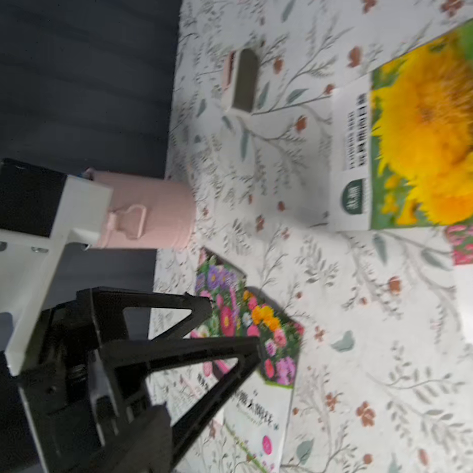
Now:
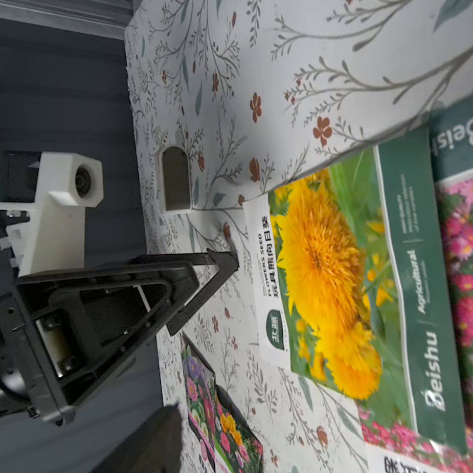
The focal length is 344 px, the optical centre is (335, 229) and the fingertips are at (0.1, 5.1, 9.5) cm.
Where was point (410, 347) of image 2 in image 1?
out of view
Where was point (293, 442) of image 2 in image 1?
[352, 306]
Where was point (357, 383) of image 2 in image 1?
[459, 208]
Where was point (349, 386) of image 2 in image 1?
[448, 215]
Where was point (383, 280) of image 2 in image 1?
out of view
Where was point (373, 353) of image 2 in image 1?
out of view
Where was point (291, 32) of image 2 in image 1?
out of view
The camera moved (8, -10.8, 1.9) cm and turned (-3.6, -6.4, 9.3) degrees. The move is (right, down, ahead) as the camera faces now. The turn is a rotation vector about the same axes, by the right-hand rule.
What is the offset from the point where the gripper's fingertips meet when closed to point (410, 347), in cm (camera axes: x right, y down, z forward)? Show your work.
Same point in image 1: out of view, so can't triangulate
Depth ≈ 14.5 cm
Right of the camera ≈ 3.2 cm
Down from the camera ≈ 4.6 cm
Offset = (right, down, depth) − fingertips = (3.2, 4.6, 14.5) − (0.1, 5.1, 9.5) = (3.1, -0.5, 5.0) cm
Between the fingers? no
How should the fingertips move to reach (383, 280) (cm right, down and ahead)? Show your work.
Same point in image 1: out of view, so can't triangulate
Depth ≈ 15.5 cm
Right of the camera ≈ 2.2 cm
Down from the camera ≈ 2.1 cm
Offset = (right, down, depth) − fingertips = (2.2, 2.1, 15.5) − (0.1, 5.1, 9.5) = (2.1, -3.0, 6.0) cm
Between the fingers? no
